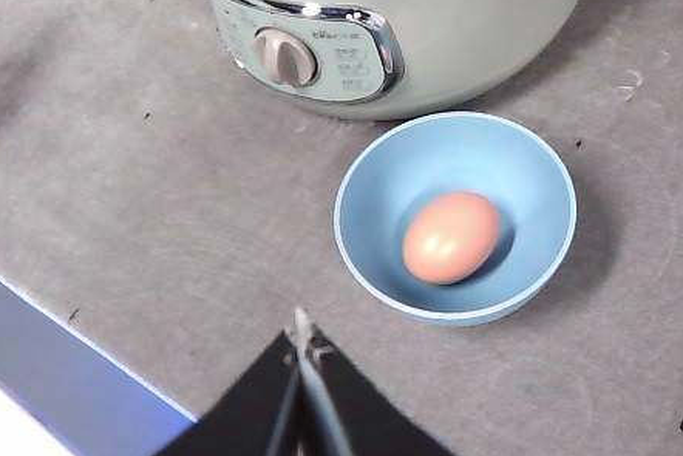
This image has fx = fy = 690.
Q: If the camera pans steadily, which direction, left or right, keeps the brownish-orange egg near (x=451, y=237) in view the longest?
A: Right
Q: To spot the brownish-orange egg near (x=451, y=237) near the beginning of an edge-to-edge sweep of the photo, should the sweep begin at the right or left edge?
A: Right
